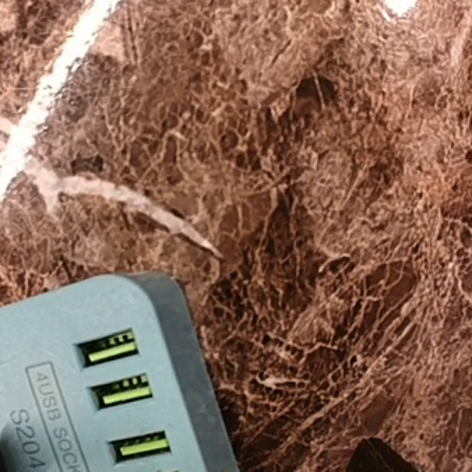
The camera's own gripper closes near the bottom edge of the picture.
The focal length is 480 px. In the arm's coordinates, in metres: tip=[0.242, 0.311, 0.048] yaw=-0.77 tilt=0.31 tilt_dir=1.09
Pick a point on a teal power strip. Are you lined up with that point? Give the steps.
Teal power strip: at (92, 386)
Going straight down, the gripper lands at: (178, 469)
Error right in the image ≈ -0.017 m
Error up in the image ≈ 0.019 m
Image right, in the arm's axes = (cos(yaw), sin(yaw)) = (cos(-0.77), sin(-0.77)) = (0.718, -0.696)
Image up, in the arm's axes = (-sin(yaw), cos(yaw)) = (0.696, 0.718)
Move = error right × image right + error up × image up = -0.017 × (0.718, -0.696) + 0.019 × (0.696, 0.718) = (0.001, 0.025) m
New position = tip + move = (0.242, 0.311) + (0.001, 0.025) = (0.243, 0.336) m
Length of the move = √(0.001² + 0.025²) = 0.025 m
Lined up (within 0.02 m)? 0.025 ≥ 0.02, so no
